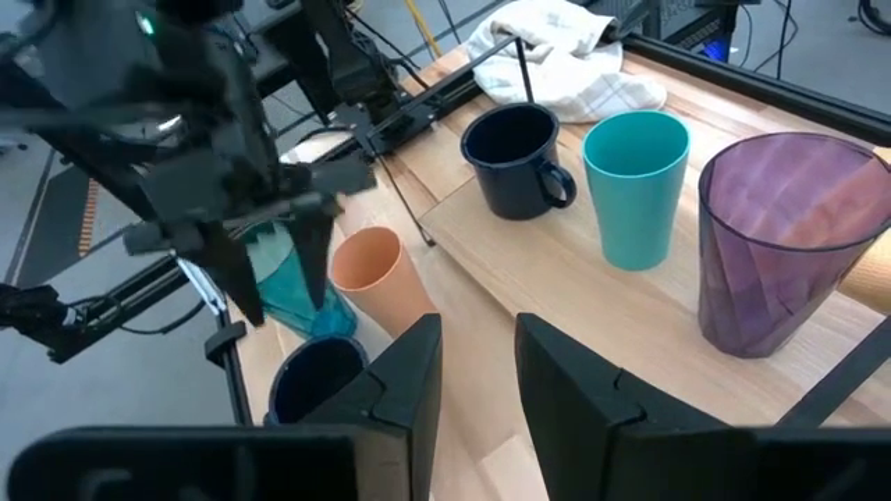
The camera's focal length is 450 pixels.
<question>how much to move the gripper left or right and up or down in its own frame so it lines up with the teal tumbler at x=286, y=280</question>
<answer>Shift 16.3 cm left and 12.3 cm down.</answer>
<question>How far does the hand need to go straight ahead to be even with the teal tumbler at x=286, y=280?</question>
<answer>Approx. 30.6 cm.</answer>
